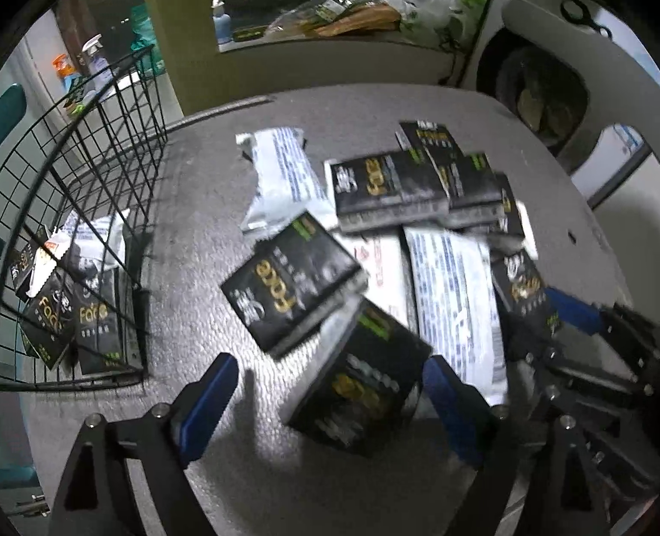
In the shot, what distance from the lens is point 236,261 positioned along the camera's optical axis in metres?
0.169

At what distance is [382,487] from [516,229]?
18.7 centimetres

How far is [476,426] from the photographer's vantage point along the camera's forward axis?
58 mm

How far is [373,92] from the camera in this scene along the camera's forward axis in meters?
0.275

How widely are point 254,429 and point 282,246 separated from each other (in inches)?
4.09

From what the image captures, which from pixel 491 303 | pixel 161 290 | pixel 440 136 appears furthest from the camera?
pixel 440 136

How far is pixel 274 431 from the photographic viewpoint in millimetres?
122

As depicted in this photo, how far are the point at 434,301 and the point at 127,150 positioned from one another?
36.6 centimetres

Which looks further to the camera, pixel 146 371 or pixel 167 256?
pixel 167 256

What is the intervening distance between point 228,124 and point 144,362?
0.801ft

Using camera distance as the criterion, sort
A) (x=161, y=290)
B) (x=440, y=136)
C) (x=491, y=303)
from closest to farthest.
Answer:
(x=491, y=303), (x=161, y=290), (x=440, y=136)

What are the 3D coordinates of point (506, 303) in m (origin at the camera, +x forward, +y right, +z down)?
(0.134, 0.108, 0.020)

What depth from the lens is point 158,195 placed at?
7.81 inches

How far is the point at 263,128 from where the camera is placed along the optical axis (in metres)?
0.235

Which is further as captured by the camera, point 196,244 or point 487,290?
point 196,244

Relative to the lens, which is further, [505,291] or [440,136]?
[440,136]

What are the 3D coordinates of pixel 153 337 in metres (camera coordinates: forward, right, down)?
(0.143, -0.119, 0.045)

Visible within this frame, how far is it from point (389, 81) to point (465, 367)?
92.4 centimetres

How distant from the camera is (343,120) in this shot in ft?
0.791

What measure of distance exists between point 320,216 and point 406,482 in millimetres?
168

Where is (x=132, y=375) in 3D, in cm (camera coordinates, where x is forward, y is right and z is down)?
(13.0, -13.4, 7.0)

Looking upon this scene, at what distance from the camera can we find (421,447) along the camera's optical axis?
0.118 m

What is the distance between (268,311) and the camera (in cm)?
12.8
